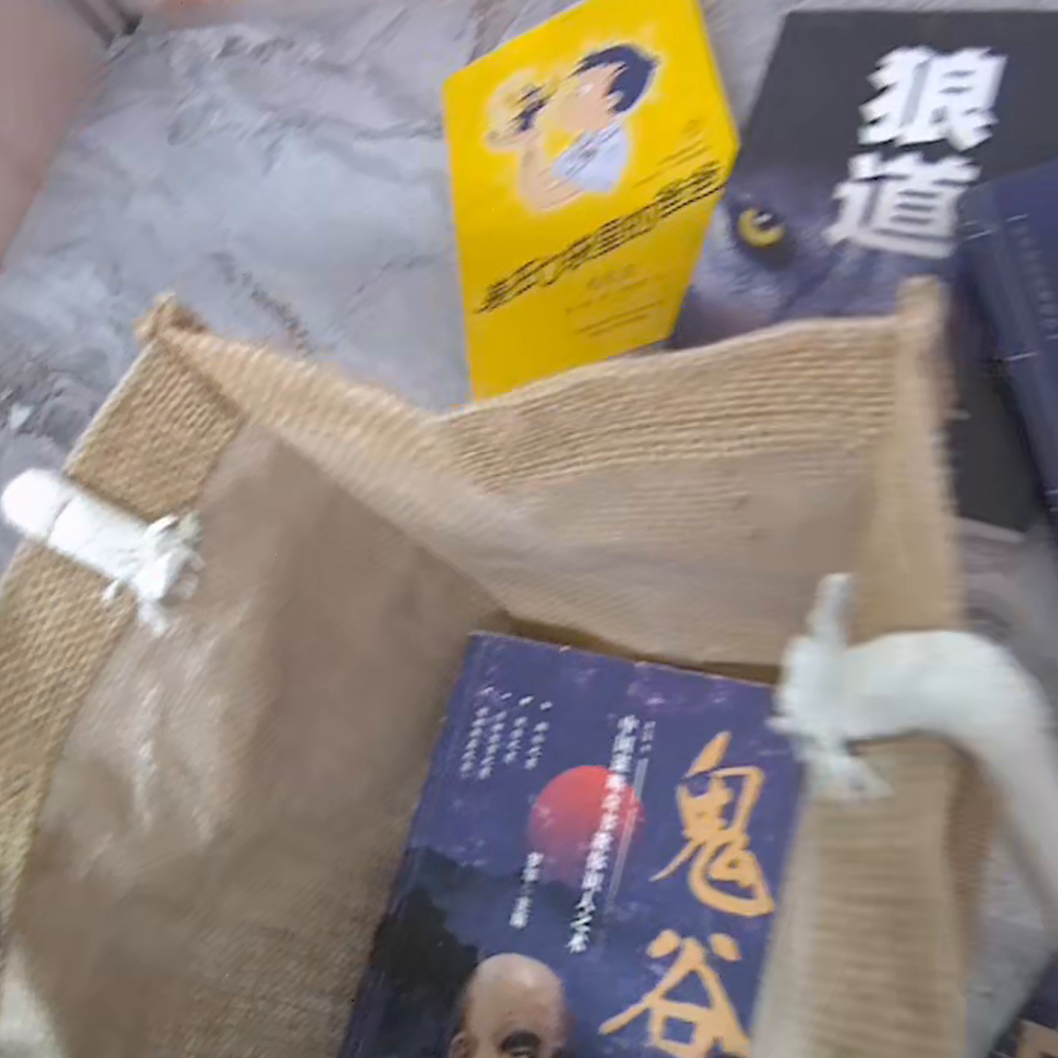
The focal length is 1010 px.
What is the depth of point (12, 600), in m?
0.25
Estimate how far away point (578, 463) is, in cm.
20.5
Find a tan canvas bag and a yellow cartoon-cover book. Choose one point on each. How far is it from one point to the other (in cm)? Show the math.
Tan canvas bag: at (168, 780), depth ≈ 26.2 cm
Yellow cartoon-cover book: at (585, 120), depth ≈ 51.8 cm
Difference across the image ≈ 29.8 cm
Depth difference = 51.8 - 26.2 = 25.6 cm
Distance = √(difference across the image² + depth difference²) = √(29.8² + 25.6²) = 39.3 cm
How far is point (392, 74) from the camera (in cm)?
62.4
